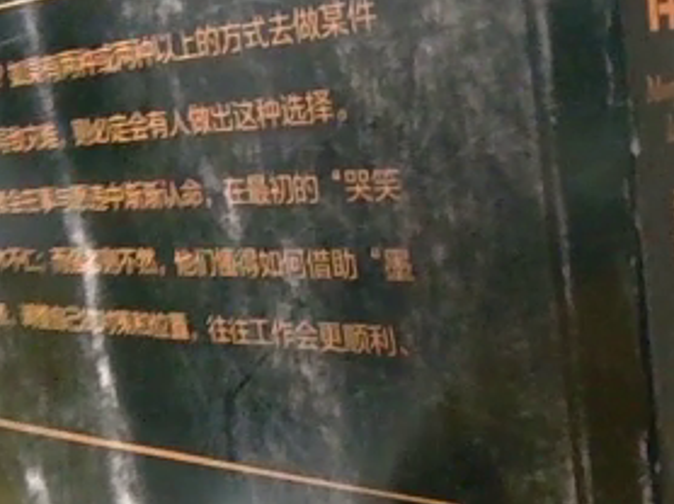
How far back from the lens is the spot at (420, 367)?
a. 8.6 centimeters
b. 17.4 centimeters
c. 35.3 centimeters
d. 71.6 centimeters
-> a
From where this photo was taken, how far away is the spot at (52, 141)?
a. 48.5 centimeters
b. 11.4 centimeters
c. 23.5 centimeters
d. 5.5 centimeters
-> b
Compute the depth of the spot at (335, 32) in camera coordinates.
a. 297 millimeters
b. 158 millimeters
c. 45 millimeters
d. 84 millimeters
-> d
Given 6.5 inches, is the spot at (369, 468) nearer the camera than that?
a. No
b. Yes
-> b
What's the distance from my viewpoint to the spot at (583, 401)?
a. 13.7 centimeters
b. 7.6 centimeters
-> b
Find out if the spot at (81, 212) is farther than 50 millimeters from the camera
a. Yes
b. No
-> a
